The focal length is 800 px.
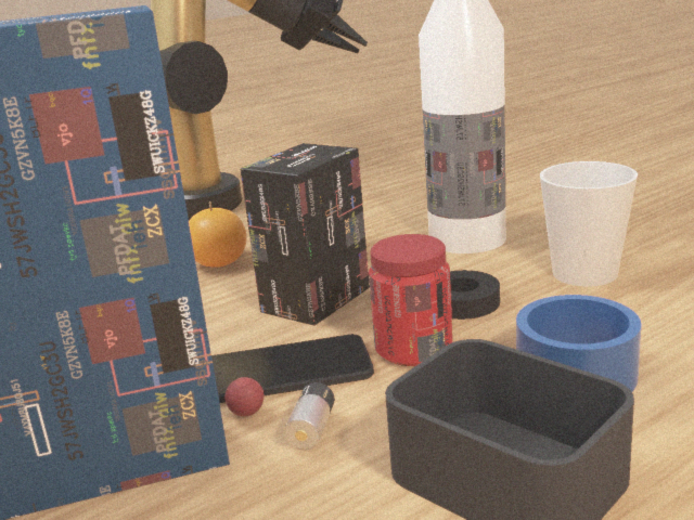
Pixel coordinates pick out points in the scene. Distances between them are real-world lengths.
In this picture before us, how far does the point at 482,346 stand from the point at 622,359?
0.350 ft

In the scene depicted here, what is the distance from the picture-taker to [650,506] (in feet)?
1.607

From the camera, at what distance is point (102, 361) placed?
511mm

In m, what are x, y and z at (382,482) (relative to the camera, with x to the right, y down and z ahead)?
(0.023, 0.148, 0.533)

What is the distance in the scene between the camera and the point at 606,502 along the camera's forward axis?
1.586ft

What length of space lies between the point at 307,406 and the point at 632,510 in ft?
0.742

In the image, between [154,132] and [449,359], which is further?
[449,359]

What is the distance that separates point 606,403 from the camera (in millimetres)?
514

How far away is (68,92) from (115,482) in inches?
10.31

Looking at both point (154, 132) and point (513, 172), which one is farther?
point (513, 172)

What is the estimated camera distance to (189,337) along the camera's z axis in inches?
20.57

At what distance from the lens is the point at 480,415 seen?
590 mm

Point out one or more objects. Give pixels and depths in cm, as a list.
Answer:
- ball (244, 397): 60.5 cm
- bin (514, 418): 57.3 cm
- phone (296, 364): 67.3 cm

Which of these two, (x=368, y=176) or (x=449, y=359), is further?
(x=368, y=176)

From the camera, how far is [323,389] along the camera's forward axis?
1.975ft

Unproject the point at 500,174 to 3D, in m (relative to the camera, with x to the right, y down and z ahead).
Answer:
(0.166, -0.092, 0.869)

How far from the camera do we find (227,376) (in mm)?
664

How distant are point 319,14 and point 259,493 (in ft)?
2.646
